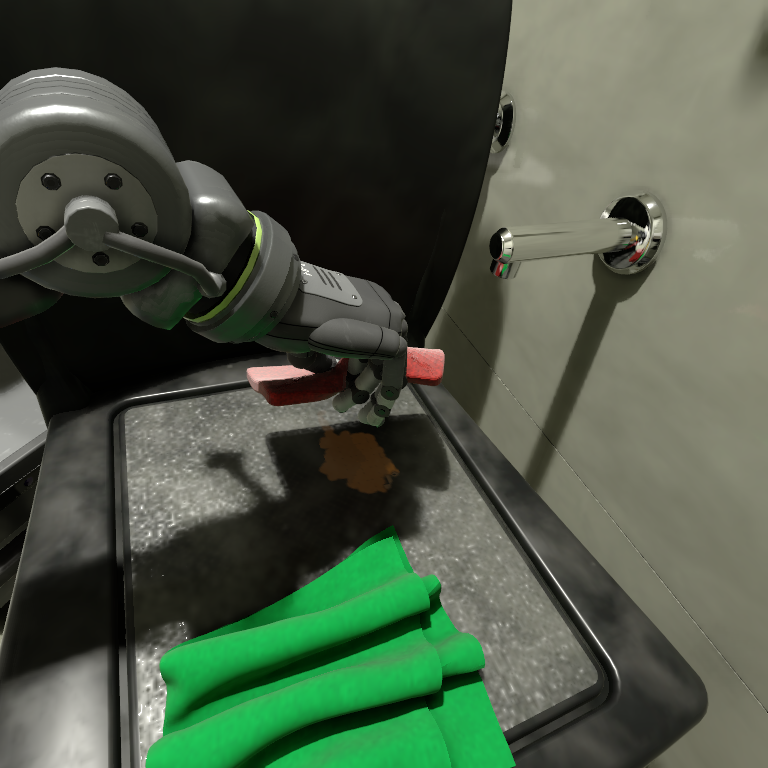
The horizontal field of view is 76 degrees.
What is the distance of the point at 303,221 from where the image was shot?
16.96 inches

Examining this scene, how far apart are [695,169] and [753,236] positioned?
2.47 inches

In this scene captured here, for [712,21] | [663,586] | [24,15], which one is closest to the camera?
[24,15]

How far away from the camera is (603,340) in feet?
1.401

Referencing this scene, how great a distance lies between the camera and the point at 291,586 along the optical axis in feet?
1.089

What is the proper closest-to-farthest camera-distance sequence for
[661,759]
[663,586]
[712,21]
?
1. [712,21]
2. [663,586]
3. [661,759]

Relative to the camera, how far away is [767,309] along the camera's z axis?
30.4cm

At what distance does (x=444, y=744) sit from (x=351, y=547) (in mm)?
133

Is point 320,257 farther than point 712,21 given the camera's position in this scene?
Yes

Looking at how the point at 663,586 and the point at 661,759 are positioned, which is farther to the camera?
the point at 661,759

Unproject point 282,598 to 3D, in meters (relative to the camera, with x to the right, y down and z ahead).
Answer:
(-0.067, 0.141, 0.325)

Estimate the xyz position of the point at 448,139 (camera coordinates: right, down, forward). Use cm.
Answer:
(5.3, -20.0, 40.4)

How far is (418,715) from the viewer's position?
0.276 m

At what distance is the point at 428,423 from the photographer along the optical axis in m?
0.468

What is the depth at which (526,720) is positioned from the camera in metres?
0.291

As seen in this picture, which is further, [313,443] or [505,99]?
[505,99]

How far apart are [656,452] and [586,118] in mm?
280

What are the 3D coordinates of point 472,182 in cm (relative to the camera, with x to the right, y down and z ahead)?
(7.5, -17.2, 42.1)

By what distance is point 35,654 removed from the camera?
28.2 cm

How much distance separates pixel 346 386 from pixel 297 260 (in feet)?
0.413

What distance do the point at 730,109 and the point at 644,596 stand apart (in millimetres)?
372

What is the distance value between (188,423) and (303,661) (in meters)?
0.224

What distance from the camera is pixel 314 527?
368 millimetres
